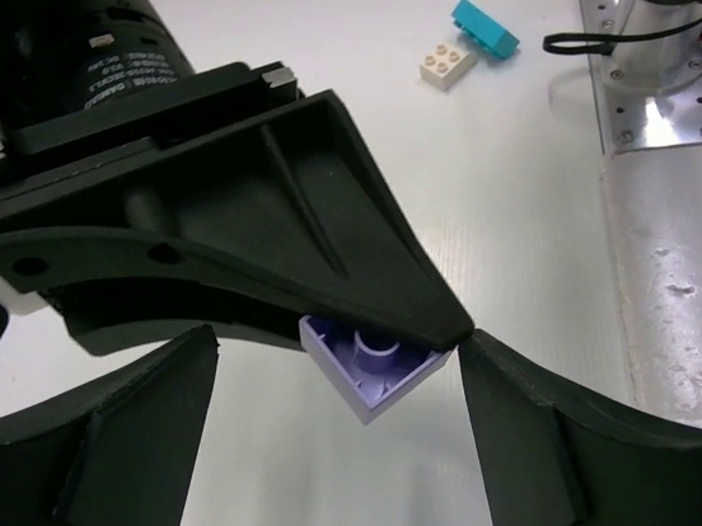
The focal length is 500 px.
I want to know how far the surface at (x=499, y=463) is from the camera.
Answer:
111 millimeters
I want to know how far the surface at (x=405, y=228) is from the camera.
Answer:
141 millimeters
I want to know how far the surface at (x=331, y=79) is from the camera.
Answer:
531 millimeters
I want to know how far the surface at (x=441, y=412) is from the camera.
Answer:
362 millimeters
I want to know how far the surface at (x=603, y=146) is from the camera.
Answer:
416 millimeters
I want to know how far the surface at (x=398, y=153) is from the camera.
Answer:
468 millimeters
